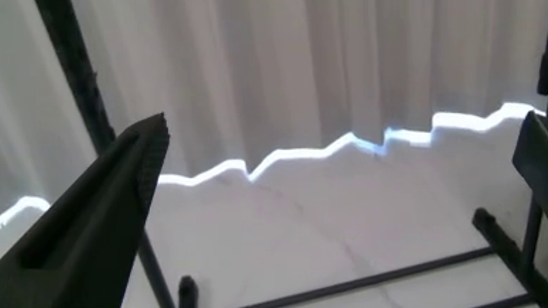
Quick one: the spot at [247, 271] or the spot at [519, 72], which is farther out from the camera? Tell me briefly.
The spot at [519, 72] is the more distant one.
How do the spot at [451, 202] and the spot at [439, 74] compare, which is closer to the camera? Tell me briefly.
It's the spot at [451, 202].
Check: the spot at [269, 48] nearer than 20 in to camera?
No
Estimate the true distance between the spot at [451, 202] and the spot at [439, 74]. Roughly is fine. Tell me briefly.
roughly 16 in
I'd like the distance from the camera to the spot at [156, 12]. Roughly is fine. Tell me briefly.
44 in, roughly.
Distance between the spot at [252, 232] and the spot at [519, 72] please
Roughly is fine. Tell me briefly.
About 39 in apart.
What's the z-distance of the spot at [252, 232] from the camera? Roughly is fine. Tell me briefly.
I'd estimate 47 in.
